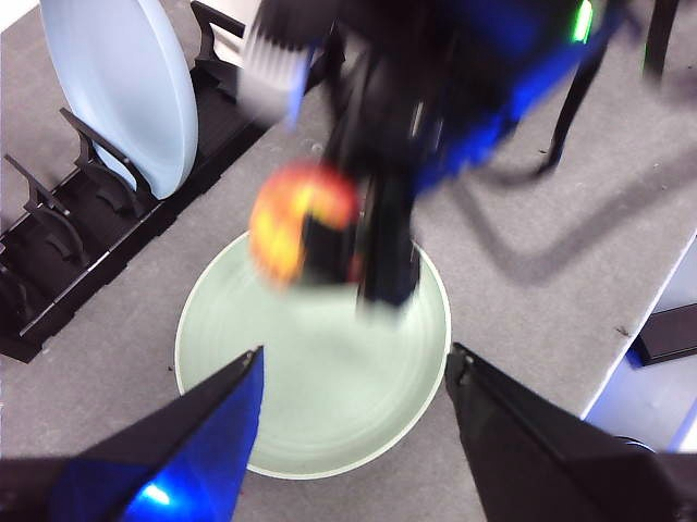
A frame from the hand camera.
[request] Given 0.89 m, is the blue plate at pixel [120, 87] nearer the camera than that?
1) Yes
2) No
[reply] 1) Yes
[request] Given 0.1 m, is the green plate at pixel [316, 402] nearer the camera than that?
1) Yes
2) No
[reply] 2) No
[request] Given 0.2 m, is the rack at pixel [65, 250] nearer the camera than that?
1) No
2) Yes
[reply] 1) No
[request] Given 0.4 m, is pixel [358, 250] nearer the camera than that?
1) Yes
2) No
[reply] 1) Yes
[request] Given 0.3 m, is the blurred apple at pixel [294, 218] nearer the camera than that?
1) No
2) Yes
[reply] 2) Yes
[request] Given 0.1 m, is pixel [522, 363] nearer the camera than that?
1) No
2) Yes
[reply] 1) No
